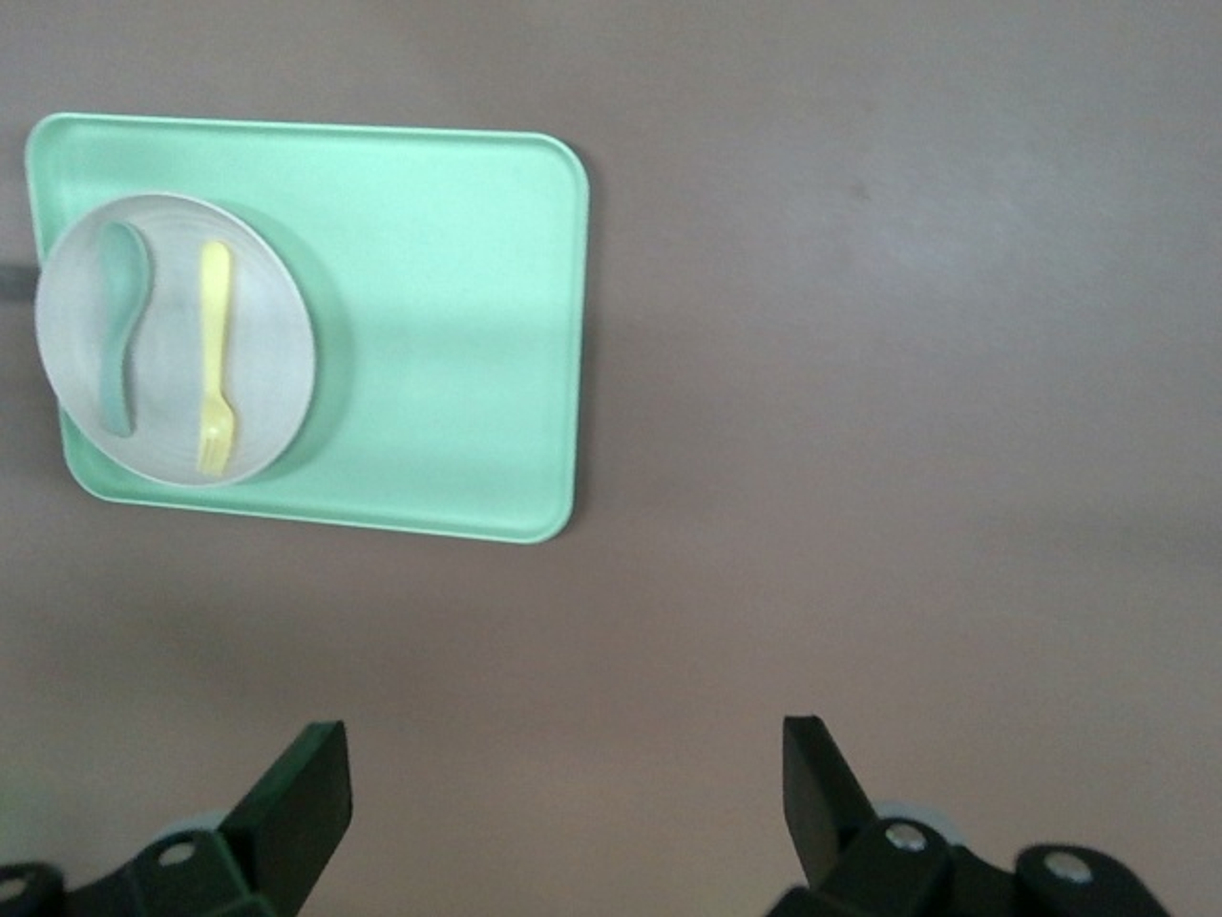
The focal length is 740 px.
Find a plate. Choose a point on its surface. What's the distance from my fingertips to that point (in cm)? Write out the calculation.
Where the fingertips would meet: at (567, 730), depth ≈ 16.4 cm
Plate: at (268, 344), depth ≈ 50.7 cm
Ahead = object depth − fingertip depth = 50.7 − 16.4 = 34.3 cm
Right of the fingertips ≈ -22.9 cm
Down from the fingertips ≈ -14.0 cm
Total distance = √(ahead² + right² + down²) = √(34.3² + (-22.9)² + (-14.0)²) = 43.6 cm
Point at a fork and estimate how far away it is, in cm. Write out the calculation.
Pixel: (212, 362)
Edge pixels: (217, 241), (217, 474)
Size in pixels = 474 − 241 = 233 px
Real size ≈ 16.2 cm
Distance = focal length × real size / size in pixels = 740 × 16.2 / 233 = 51.5 cm
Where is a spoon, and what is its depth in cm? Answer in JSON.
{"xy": [123, 325], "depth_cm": 49.7}
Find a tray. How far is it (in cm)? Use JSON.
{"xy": [459, 344], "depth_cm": 49.4}
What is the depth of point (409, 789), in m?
0.58
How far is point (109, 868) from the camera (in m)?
0.64
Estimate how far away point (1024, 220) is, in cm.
43.7
